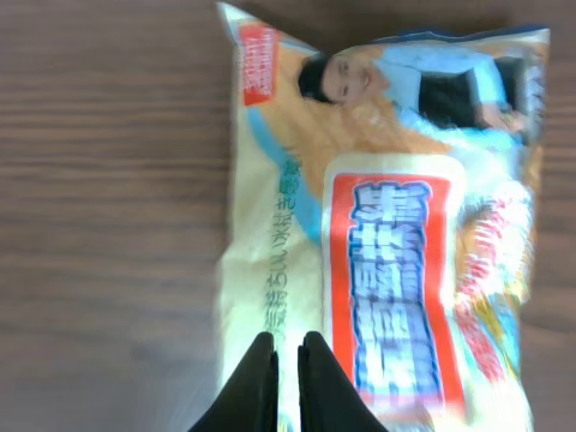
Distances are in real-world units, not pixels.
Tell me the distance between the spot at (299, 174) and the spot at (148, 373). Tell me briefly.
Answer: Straight line: 112 mm.
Of the spot at (190, 347) and the spot at (533, 117), which is a longer way from the camera? Tell me briefly.
Answer: the spot at (190, 347)
Who's farther from the camera here, the spot at (222, 237) or the spot at (299, 174)? Tell me briefly.
Answer: The spot at (222, 237) is the more distant one.
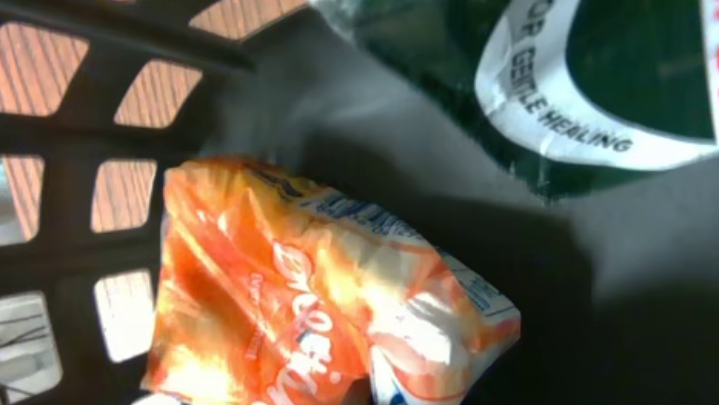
Tell me the distance between the spot at (647, 264) and the spot at (253, 254). Tell me briefly.
Answer: Straight line: 70 mm.
Of the spot at (219, 125) and the spot at (88, 85), which is a longer way from the camera? Tell me briefly.
Answer: the spot at (219, 125)
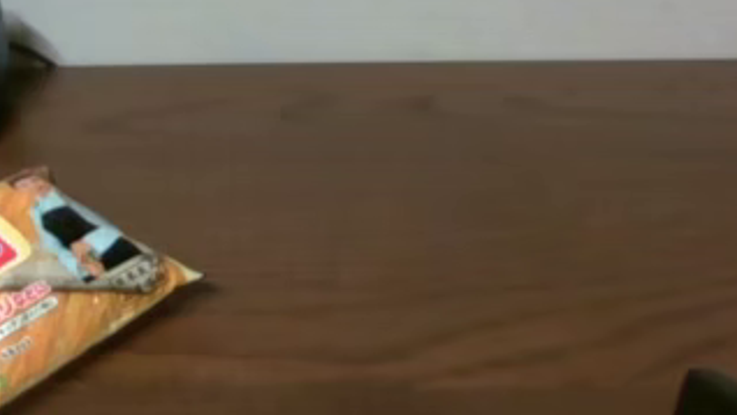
Tell me the distance between the spot at (719, 386) and the spot at (432, 117). Tell me briefly.
Answer: Straight line: 445 mm.
Of the spot at (432, 117) and the spot at (330, 321), which is a longer way from the camera? Tell me briefly.
Answer: the spot at (432, 117)
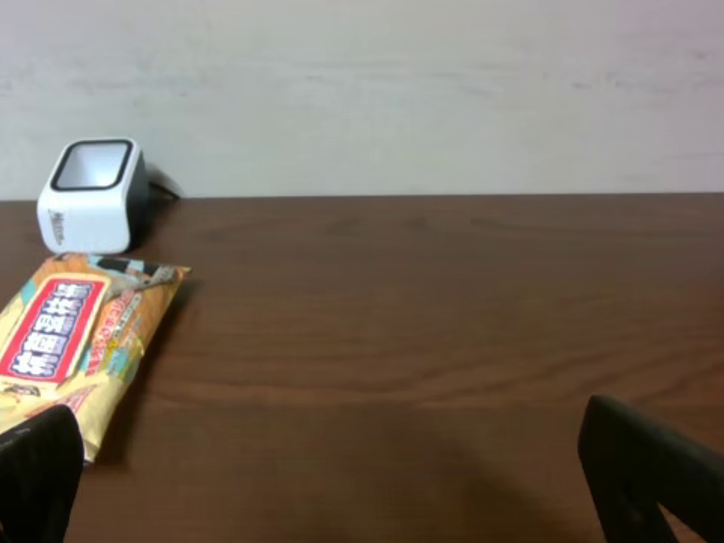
Tell me the distance between the spot at (62, 234) and the spot at (389, 243). Tell me briefly.
Answer: Straight line: 326 mm.
Of the spot at (389, 243) and the spot at (677, 317), which is a longer way from the camera? Tell me briefly.
Answer: the spot at (389, 243)
